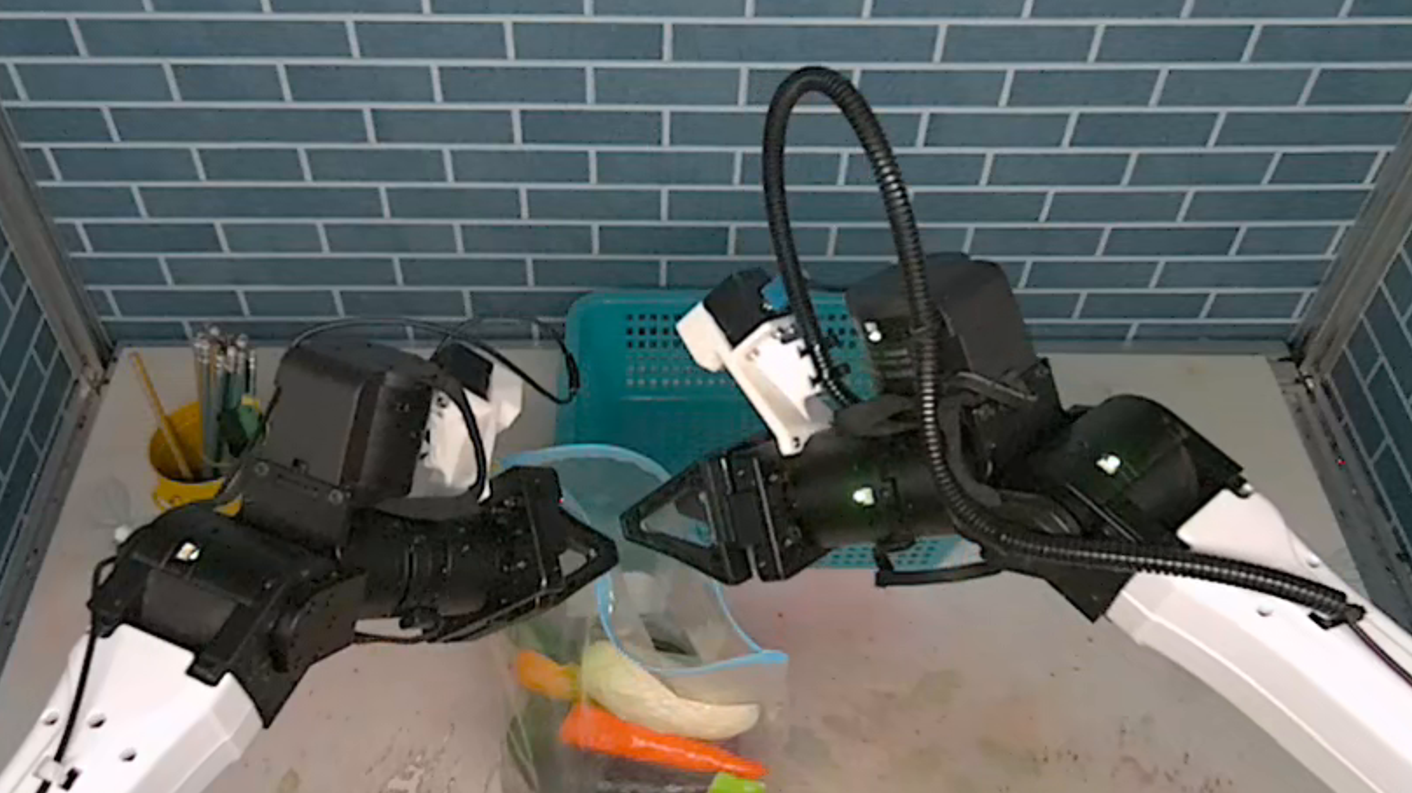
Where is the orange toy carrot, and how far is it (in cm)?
(614, 736), 87.2 cm
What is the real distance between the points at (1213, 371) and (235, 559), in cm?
102.5
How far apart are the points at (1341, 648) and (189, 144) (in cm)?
96.3
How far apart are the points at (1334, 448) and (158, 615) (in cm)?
112.0
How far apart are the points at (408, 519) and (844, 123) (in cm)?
26.6
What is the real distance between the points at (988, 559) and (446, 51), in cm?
69.0
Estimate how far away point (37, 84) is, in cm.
104.5
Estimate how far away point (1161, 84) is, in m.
1.054
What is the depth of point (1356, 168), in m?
1.127
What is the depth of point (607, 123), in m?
1.086
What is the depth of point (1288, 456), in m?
1.191
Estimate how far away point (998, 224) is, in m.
1.154
